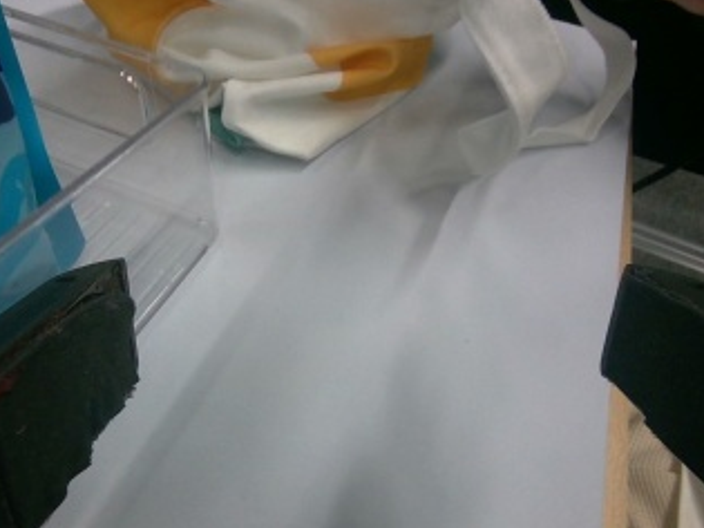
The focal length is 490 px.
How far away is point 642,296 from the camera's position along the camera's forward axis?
0.08 metres

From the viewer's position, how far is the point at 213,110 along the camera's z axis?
26.0 centimetres

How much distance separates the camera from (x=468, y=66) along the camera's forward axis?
373 mm

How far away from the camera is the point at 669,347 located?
78mm

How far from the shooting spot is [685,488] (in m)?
0.18

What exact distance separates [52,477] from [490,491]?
0.477 feet

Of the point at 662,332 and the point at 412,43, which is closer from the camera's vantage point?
the point at 662,332

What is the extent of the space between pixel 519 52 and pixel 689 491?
0.17m

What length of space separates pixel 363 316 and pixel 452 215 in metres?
0.08

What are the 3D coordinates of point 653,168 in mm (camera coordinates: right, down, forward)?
(788, -249, 1311)

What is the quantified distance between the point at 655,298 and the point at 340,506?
11.9 cm

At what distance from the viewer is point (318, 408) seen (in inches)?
7.06

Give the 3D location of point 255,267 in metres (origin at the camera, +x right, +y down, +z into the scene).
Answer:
(-0.044, 0.002, 0.219)

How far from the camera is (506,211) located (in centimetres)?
26.8

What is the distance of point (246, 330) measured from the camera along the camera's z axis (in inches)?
7.74

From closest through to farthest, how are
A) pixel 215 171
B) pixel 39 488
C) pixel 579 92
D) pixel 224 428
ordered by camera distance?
1. pixel 39 488
2. pixel 224 428
3. pixel 215 171
4. pixel 579 92

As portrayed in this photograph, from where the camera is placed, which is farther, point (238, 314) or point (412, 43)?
point (412, 43)

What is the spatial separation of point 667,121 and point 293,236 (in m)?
1.20

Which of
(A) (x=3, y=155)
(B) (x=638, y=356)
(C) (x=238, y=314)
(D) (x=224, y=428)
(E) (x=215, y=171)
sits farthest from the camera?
(E) (x=215, y=171)

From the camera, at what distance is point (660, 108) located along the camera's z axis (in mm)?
1113

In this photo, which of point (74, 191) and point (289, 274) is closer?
point (74, 191)

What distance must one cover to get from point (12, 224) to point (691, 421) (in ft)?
0.52

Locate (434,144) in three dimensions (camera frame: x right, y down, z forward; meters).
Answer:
(0.050, -0.073, 0.299)
